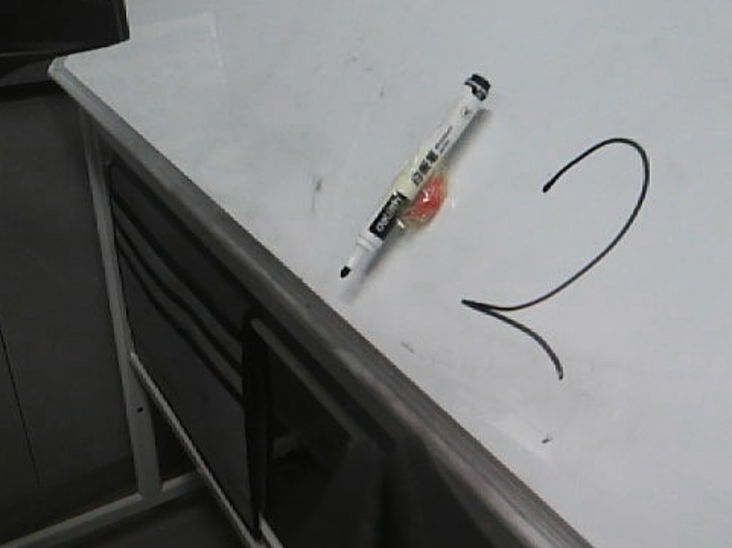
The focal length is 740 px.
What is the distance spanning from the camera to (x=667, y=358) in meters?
0.31

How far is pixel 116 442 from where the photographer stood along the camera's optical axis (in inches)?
52.51

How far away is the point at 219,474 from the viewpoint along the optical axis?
88.6cm

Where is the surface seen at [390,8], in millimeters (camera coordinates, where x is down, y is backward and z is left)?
(-188, -534, -17)

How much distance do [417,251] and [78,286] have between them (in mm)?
865

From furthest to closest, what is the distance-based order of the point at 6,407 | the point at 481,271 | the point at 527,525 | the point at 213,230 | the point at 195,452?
the point at 6,407 > the point at 195,452 > the point at 213,230 > the point at 481,271 > the point at 527,525

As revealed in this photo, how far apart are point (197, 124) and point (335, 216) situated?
221 millimetres

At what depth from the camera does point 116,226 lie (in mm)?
963

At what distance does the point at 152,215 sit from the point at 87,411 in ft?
1.97

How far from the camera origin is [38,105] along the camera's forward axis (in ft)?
3.28

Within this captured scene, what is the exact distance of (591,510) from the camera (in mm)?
303

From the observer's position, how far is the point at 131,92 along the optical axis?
2.452 feet

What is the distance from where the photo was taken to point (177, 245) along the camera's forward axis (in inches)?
30.05

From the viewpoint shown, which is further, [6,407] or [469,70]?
[6,407]

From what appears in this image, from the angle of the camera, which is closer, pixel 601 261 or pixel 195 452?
pixel 601 261

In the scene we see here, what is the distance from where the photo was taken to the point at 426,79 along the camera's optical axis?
0.48 metres

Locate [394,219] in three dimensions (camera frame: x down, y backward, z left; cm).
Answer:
(-3.0, -41.9, -1.6)

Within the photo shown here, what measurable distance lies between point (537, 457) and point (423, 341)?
9.3 centimetres

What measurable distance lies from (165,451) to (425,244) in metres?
1.08

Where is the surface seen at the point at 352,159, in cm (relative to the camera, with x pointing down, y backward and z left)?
(-7.6, -49.6, 0.9)

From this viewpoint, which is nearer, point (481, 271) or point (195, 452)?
point (481, 271)

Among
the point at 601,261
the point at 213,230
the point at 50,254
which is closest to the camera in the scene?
the point at 601,261

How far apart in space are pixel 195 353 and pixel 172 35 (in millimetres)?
325
